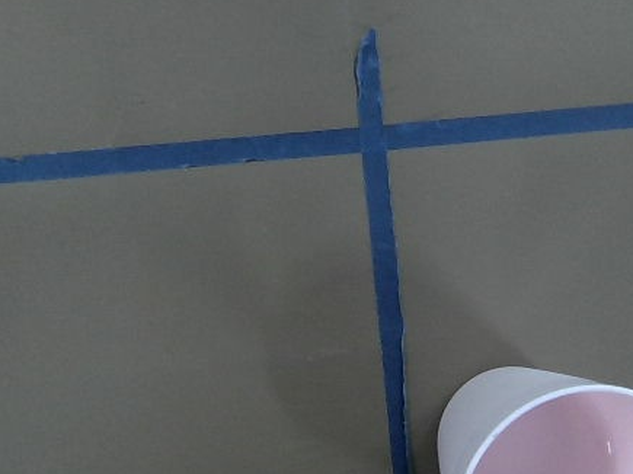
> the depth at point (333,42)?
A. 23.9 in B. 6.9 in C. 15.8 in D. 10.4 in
D
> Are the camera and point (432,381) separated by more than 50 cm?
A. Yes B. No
B
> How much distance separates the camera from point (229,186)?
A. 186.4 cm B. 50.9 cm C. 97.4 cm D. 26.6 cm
D
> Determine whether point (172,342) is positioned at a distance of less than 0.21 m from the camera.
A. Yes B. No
B
